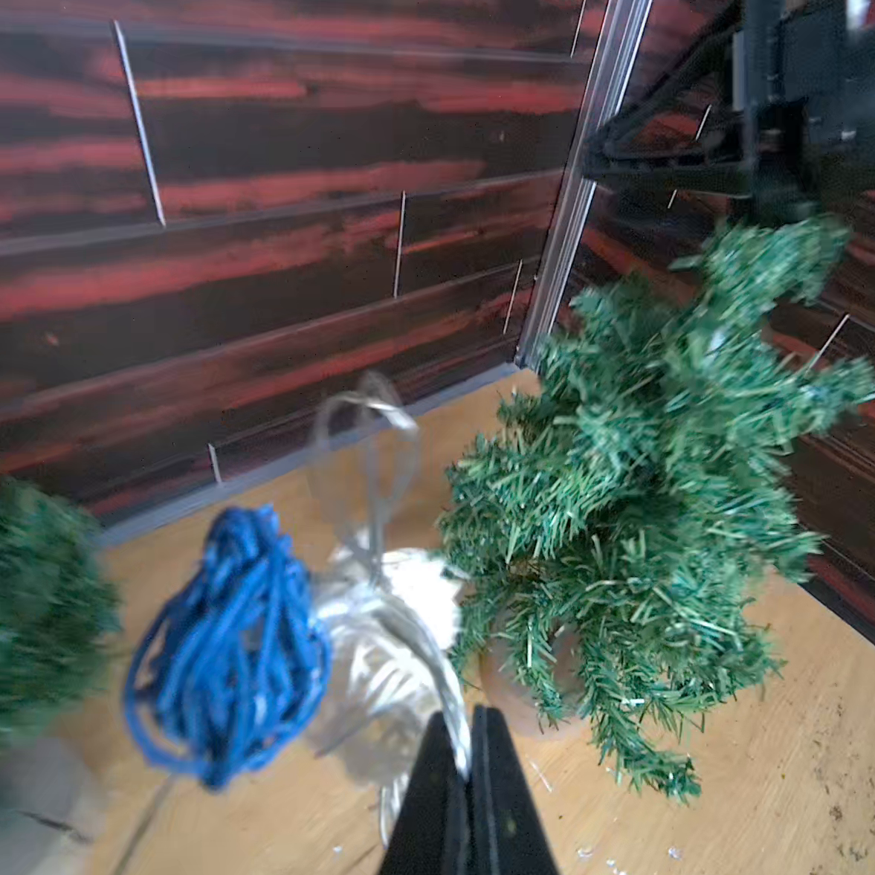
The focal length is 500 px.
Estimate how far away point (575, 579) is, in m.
0.282
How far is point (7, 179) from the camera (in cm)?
29.9
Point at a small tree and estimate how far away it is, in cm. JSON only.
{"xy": [615, 528], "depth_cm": 26.2}
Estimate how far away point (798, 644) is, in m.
0.537
